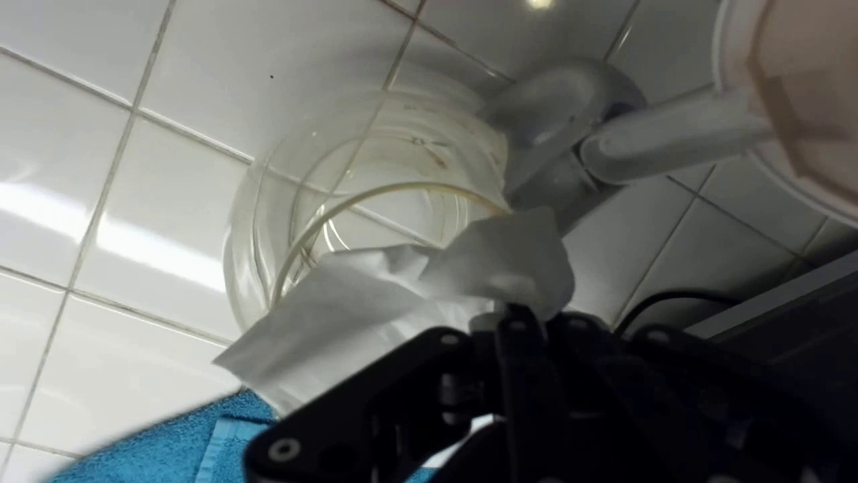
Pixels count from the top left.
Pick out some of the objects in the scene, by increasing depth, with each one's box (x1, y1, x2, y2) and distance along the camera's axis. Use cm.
clear glass bowl: [224, 93, 507, 330], 29.4 cm
blue towel: [50, 391, 273, 483], 32.2 cm

